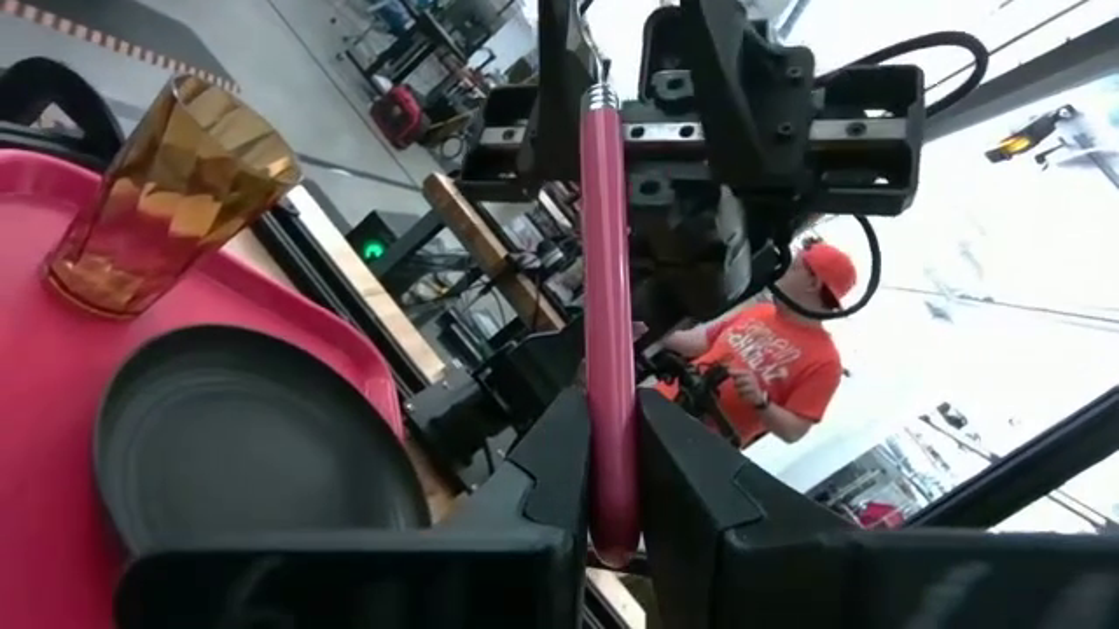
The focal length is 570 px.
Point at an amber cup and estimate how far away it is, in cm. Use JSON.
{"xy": [166, 194], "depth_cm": 33.8}
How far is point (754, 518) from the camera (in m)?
0.061
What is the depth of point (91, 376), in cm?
34.7
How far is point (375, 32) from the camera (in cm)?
564.9
